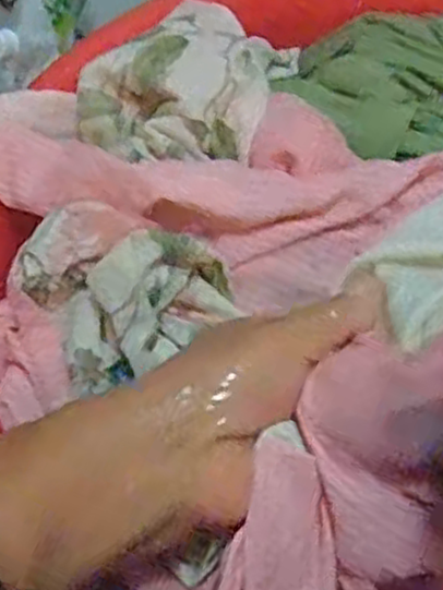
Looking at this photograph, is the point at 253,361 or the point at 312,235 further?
the point at 312,235

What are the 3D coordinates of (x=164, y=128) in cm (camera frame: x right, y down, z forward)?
(-2.9, -8.3, 40.8)

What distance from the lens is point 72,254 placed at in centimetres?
36.8

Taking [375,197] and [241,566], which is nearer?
[241,566]

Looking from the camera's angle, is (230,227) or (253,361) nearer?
(253,361)

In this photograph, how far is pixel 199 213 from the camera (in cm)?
38.1

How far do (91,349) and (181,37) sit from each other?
173mm

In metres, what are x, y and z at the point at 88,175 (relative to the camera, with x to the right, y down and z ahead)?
(-0.064, -0.058, 0.396)

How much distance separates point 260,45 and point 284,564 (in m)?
0.31

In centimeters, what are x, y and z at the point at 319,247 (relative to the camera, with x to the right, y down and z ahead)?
(4.7, -2.3, 39.7)

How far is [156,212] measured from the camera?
37.9cm

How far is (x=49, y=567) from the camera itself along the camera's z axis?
26.8cm

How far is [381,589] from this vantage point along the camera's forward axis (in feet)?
0.96

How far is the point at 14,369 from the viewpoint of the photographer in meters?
0.39

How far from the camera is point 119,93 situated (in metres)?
0.43

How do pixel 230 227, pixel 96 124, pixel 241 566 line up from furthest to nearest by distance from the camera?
pixel 96 124 > pixel 230 227 > pixel 241 566

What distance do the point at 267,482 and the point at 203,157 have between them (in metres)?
0.17

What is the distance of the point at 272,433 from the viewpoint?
293mm

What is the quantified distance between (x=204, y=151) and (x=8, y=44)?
0.33m

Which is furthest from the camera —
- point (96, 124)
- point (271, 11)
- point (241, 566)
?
point (271, 11)

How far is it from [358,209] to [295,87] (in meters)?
0.12

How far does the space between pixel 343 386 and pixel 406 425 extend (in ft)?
0.11

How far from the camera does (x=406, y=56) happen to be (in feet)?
1.58
